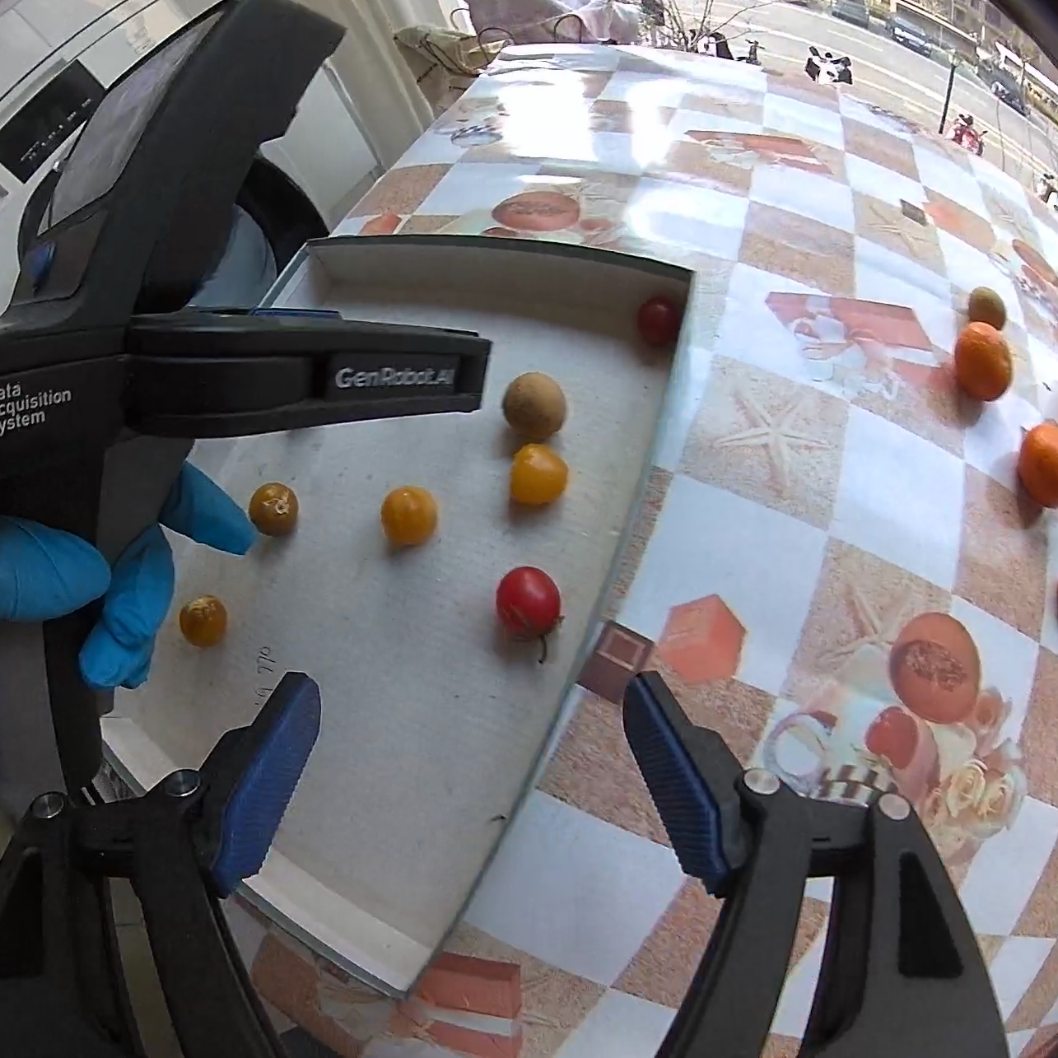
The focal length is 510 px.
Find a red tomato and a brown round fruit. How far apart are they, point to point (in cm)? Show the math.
Red tomato: pixel (525, 595), depth ≈ 16.1 cm
Brown round fruit: pixel (534, 398), depth ≈ 17.7 cm
Gap across the image ≈ 7.0 cm
Depth gap = 17.7 − 16.1 = 1.6 cm
Total distance = √(gap across the image² + depth gap²) = √(7.0² + 1.6²) = 7.2 cm
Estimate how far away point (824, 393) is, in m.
0.168
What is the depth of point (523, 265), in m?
0.202
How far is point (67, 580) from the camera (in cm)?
7.1
